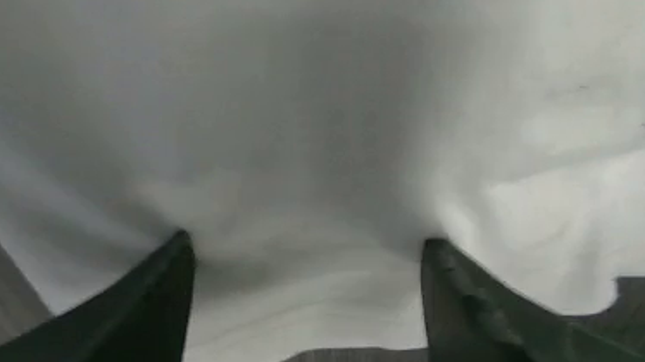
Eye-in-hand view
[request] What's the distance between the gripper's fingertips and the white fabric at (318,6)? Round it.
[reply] 6 cm
